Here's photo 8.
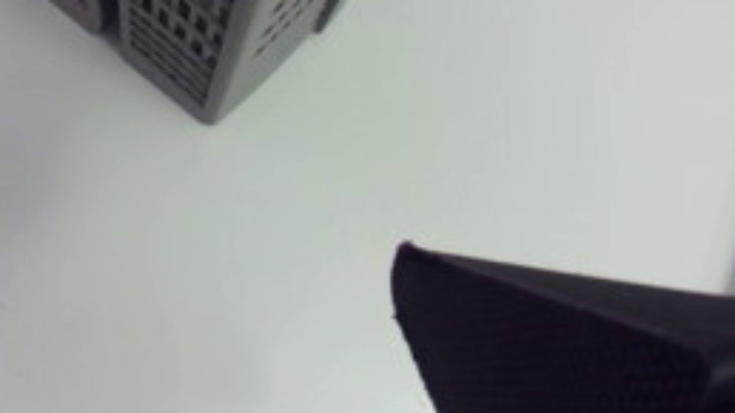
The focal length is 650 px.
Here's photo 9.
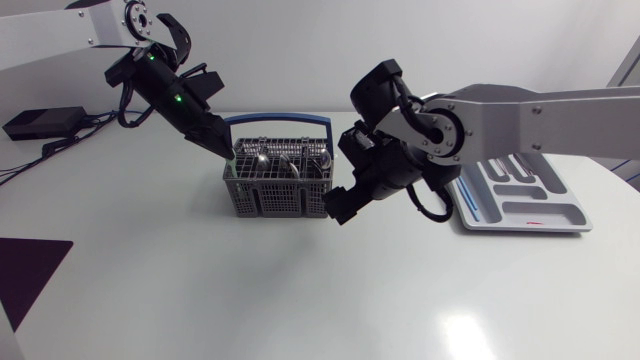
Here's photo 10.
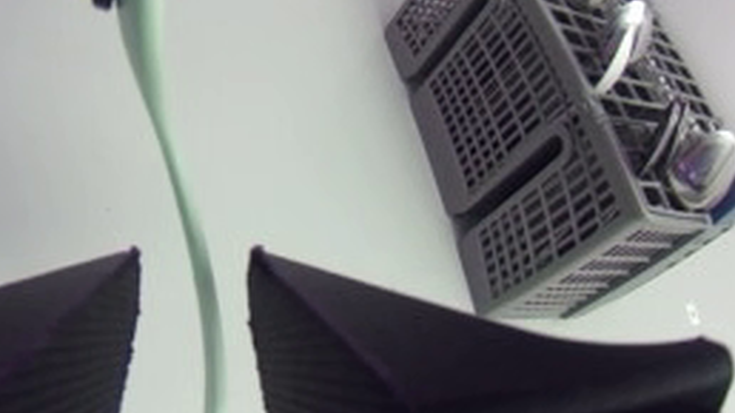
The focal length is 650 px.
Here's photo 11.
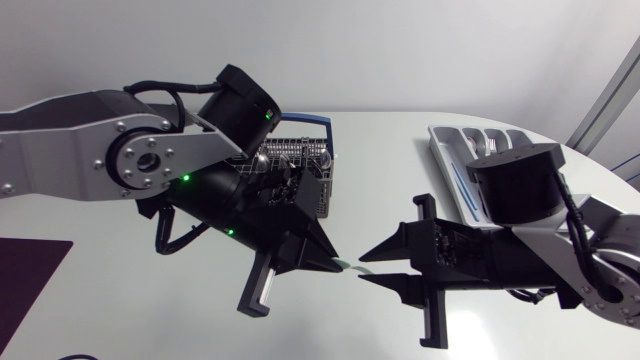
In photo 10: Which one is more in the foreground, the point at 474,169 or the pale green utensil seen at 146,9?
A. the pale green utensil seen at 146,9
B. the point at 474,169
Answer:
A. the pale green utensil seen at 146,9
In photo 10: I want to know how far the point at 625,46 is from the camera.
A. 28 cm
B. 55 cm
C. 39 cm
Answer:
A. 28 cm
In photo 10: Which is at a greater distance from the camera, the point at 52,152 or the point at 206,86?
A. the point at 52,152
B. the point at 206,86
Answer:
B. the point at 206,86
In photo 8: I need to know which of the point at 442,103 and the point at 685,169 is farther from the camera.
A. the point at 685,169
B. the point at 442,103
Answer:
A. the point at 685,169
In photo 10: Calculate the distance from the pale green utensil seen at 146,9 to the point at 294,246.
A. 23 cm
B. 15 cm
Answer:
A. 23 cm
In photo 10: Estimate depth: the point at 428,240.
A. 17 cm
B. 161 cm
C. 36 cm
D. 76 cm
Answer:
C. 36 cm
